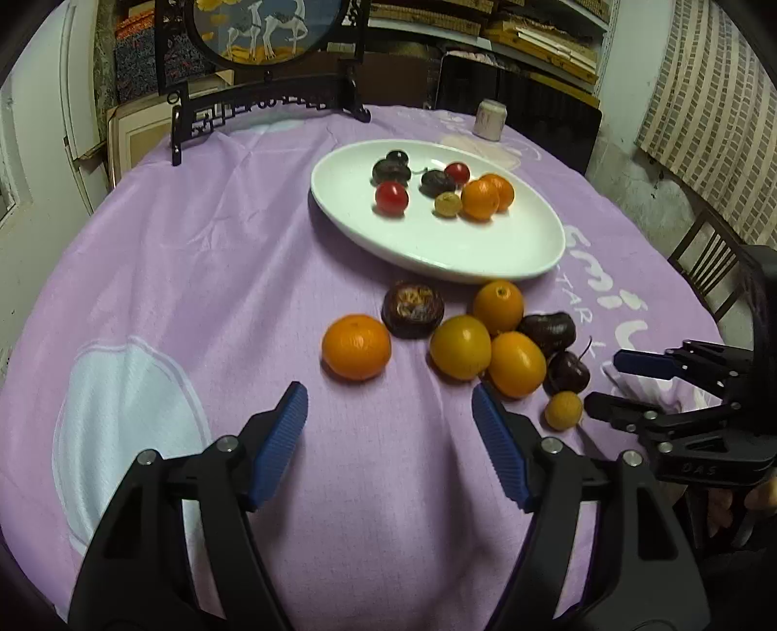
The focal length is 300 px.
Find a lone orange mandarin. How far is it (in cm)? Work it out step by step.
Location: (356, 346)
Opposite edges: (321, 348), (391, 348)
Apparent size = 391 - 321 = 70 px
Real size: about 3.7 cm
Distance = focal length * real size / apparent size = 300 * 3.7 / 70 = 15.9 cm
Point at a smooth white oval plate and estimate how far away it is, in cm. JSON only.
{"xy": [486, 253], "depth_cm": 25.4}
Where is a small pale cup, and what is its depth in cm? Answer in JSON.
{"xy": [489, 119], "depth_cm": 52.1}
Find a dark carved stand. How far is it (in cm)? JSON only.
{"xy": [262, 105], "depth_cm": 43.4}
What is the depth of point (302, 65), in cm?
85.9
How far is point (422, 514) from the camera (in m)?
0.118
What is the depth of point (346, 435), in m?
0.142
